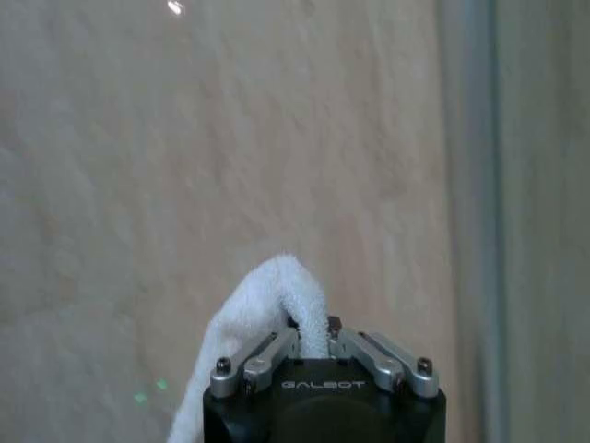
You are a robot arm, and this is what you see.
viewer distance to pixel (64,45) = 24.2 cm
camera-to-pixel (162,109) distance = 26.6 cm
pixel (420,348) depth = 37.7 cm
pixel (453,141) depth from viewpoint = 33.7 cm
pixel (160,311) depth from viewpoint = 28.9 cm
camera range to pixel (544,360) = 41.1 cm
pixel (531,421) z distance from camera = 41.0 cm
